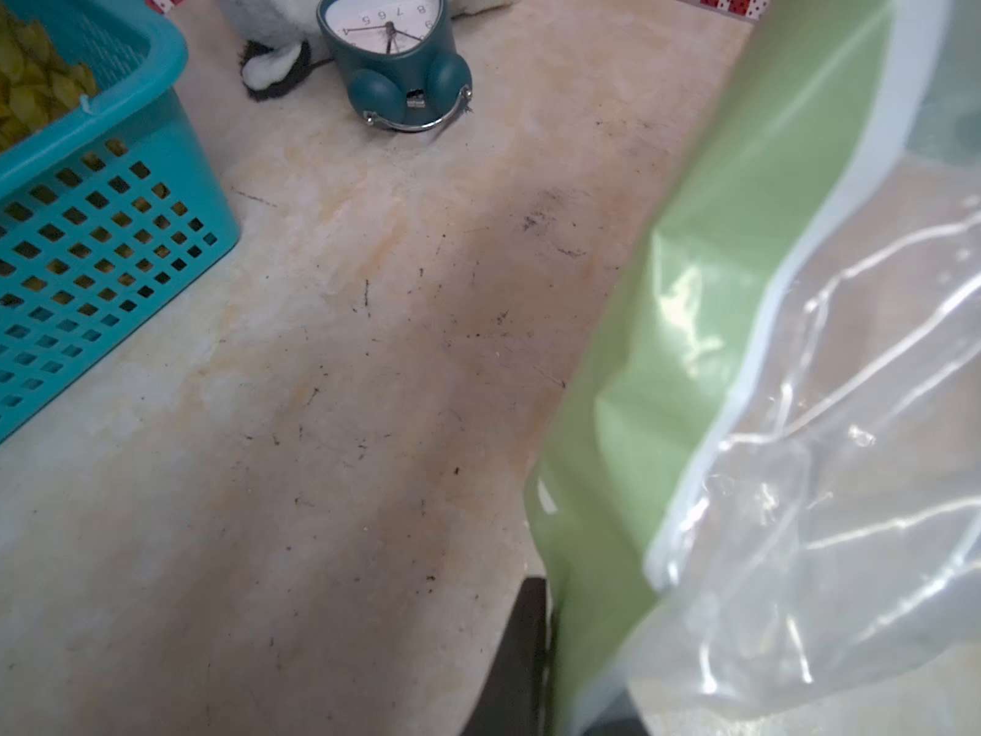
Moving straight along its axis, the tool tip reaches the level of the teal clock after 10.8 inches.
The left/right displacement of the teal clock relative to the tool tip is 4.2 inches to the left.
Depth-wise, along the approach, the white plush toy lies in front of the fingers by 11.9 inches.
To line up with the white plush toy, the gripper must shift left.
